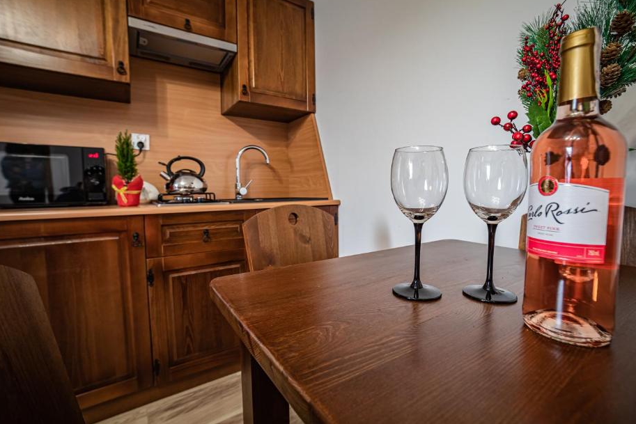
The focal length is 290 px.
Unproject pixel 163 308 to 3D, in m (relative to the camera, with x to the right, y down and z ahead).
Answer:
(-0.70, 0.43, 1.30)

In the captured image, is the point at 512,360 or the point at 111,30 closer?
the point at 512,360

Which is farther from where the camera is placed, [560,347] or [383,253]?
[383,253]

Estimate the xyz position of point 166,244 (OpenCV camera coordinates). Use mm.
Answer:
(-682, 143, 1297)

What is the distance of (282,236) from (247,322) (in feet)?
1.57

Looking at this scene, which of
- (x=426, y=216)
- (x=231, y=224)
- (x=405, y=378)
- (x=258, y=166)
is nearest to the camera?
(x=405, y=378)

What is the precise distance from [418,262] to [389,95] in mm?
1231

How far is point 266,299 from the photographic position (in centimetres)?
46

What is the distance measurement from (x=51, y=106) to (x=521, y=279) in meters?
2.20

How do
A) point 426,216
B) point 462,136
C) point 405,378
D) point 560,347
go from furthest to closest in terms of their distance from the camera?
point 462,136 → point 426,216 → point 560,347 → point 405,378

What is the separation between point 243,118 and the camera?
85.1 inches

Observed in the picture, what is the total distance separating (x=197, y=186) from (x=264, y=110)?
2.35 feet

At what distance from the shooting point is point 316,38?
2.02 meters

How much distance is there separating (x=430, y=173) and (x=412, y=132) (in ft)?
3.29

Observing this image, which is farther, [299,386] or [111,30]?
[111,30]

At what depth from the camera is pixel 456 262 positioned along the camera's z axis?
695mm

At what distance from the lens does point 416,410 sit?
229 mm

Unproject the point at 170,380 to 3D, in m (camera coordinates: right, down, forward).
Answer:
(-0.67, 0.77, 1.33)

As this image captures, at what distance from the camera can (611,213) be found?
0.32 m

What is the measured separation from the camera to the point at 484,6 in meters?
1.09

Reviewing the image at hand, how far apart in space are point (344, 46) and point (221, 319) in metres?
1.71

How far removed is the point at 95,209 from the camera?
1.21 meters

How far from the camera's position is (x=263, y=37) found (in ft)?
5.95
